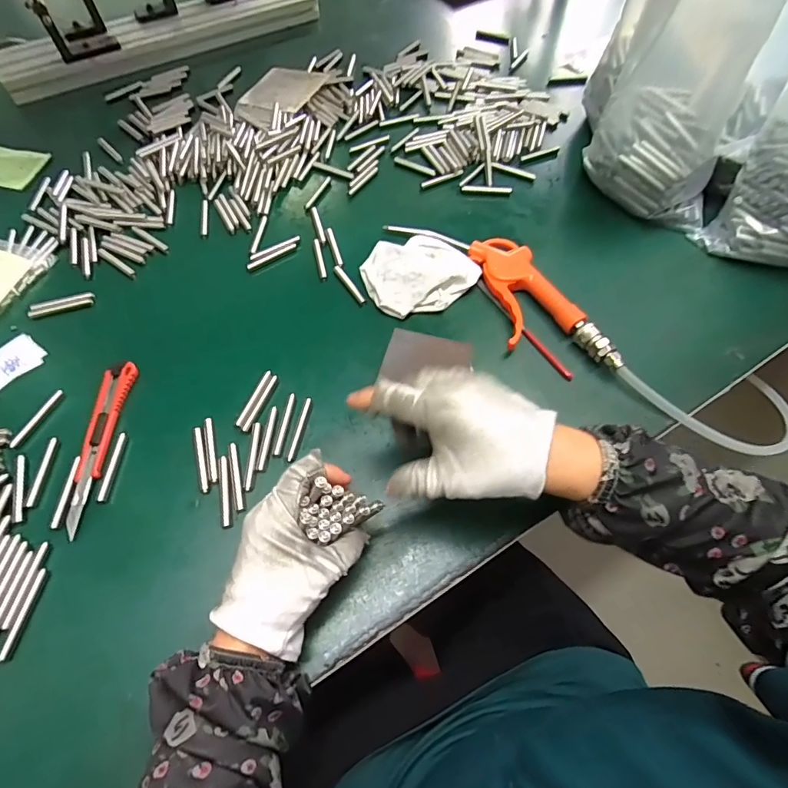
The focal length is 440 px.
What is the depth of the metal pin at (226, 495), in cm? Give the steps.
Edges: (223, 455), (226, 527)
Real size parallel to the image plane: about 5.8 cm
Size in the image = sqrt((226 - 223)^2 + (527 - 455)^2) = 72 px
Depth = focal length * real size / size in the image = 440 * 5.8 / 72 = 35.4 cm
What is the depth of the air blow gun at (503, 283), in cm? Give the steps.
Edges: (383, 228), (623, 365)
Real size parallel to the image plane: about 27.9 cm
Size in the image = sqrt((623 - 383)^2 + (365 - 228)^2) = 276 px
Depth = focal length * real size / size in the image = 440 * 27.9 / 276 = 44.5 cm
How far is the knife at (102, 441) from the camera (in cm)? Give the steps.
Edges: (132, 362), (68, 541)
Real size parallel to the image plane: about 16.1 cm
Size in the image = sqrt((132 - 68)^2 + (541 - 362)^2) = 190 px
Depth = focal length * real size / size in the image = 440 * 16.1 / 190 = 37.3 cm
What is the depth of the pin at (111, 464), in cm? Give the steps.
Edges: (124, 432), (100, 503)
Real size parallel to the image plane: about 6.2 cm
Size in the image = sqrt((124 - 100)^2 + (503 - 432)^2) = 75 px
Depth = focal length * real size / size in the image = 440 * 6.2 / 75 = 36.4 cm
